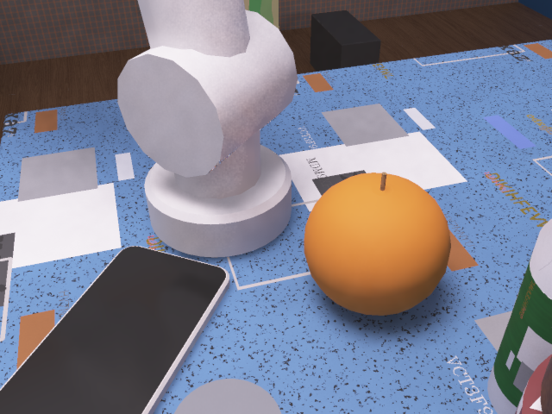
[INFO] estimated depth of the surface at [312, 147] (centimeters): 47.9
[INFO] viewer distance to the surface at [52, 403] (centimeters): 28.1
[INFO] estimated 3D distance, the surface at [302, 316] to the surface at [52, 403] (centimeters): 13.8
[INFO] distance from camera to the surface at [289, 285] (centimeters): 35.3
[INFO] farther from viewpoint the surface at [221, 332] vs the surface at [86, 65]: surface at [86, 65]
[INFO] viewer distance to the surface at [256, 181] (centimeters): 37.9
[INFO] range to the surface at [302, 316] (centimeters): 33.4
